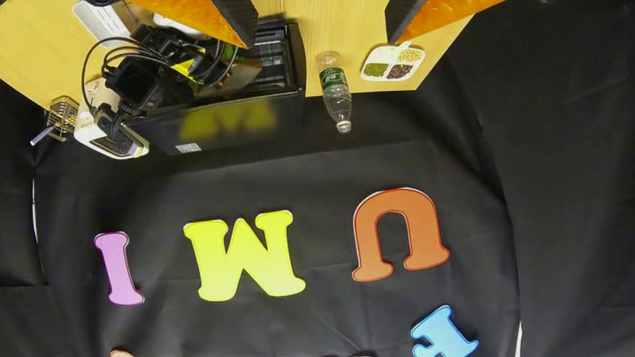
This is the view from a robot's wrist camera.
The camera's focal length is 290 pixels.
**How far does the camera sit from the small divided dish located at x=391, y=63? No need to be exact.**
Approx. 0.60 m.

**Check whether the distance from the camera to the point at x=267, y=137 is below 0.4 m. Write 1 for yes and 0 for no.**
0

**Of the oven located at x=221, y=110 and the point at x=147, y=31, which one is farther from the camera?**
The oven located at x=221, y=110.

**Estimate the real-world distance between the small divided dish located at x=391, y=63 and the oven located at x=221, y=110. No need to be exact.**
Approx. 0.42 m.

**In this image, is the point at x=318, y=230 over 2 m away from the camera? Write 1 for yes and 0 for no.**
0

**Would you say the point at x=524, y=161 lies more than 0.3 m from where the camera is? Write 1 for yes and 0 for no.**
1

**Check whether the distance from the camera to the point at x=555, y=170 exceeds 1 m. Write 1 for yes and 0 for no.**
0

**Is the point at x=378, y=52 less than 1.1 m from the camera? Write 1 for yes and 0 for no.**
1

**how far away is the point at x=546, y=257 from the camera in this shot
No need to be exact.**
Approx. 0.61 m.

